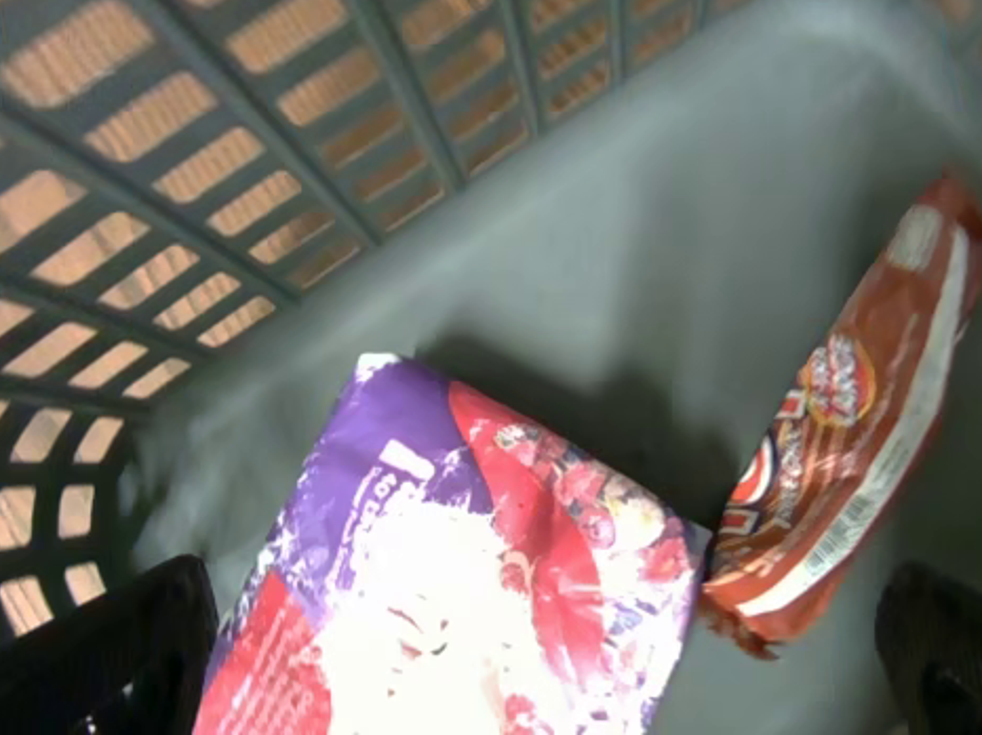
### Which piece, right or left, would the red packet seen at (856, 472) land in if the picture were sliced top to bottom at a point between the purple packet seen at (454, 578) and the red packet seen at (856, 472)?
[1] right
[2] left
1

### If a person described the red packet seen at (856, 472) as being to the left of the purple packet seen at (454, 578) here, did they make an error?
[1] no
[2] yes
2

